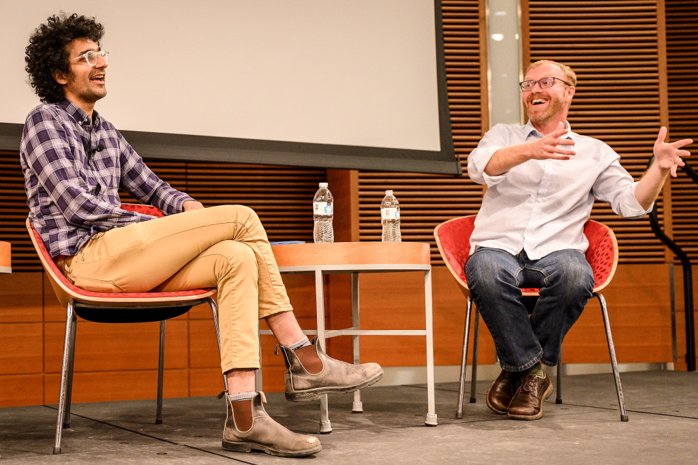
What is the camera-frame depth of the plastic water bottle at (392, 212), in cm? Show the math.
Edges: (389, 189), (391, 241)
True span across the view ≈ 21.9 cm
Span in the image = √((391 - 389)² + (241 - 189)²) = 52 px
Focal length ≈ 750 px
Depth = focal length × true span / span in the image = 750 × 21.9 / 52 = 315.9 cm
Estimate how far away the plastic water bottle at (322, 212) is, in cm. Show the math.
Edges: (322, 182), (323, 242)
True span across the view ≈ 26.0 cm
Span in the image = √((323 - 322)² + (242 - 182)²) = 60 px
Depth = focal length × true span / span in the image = 750 × 26.0 / 60 = 325.0 cm
